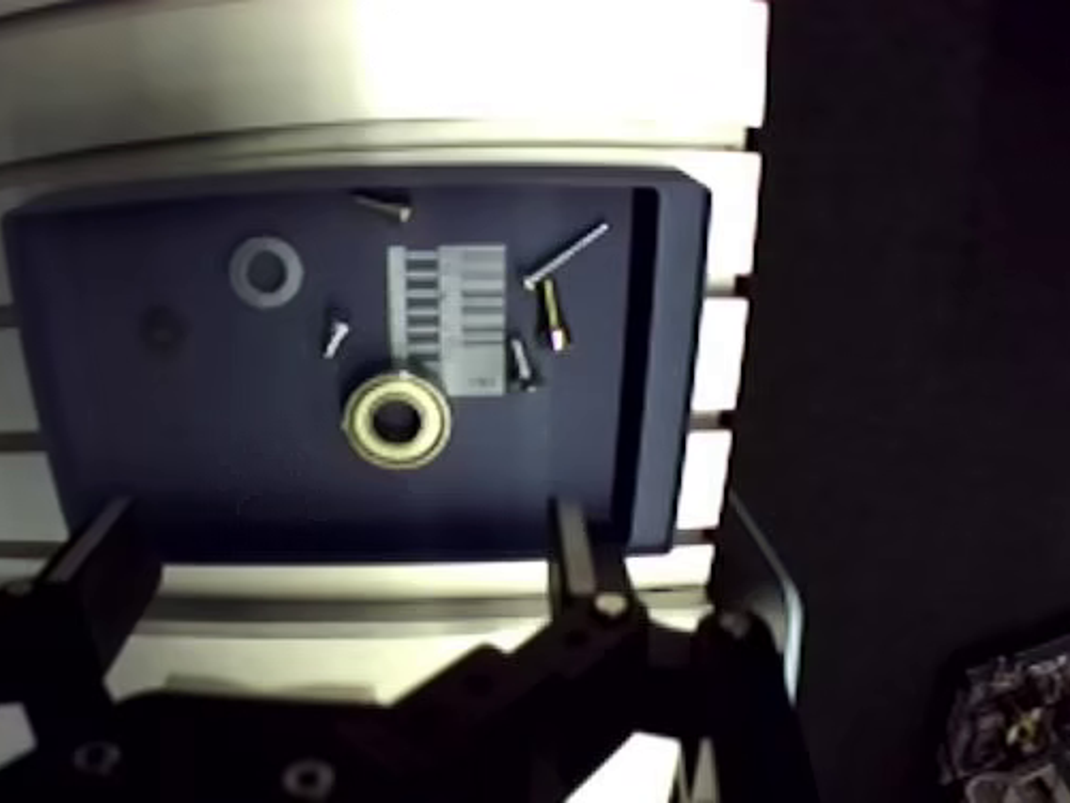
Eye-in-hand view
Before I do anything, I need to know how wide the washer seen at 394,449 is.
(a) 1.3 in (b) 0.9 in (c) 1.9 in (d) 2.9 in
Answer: a
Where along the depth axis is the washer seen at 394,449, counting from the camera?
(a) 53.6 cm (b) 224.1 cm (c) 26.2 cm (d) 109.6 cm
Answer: c
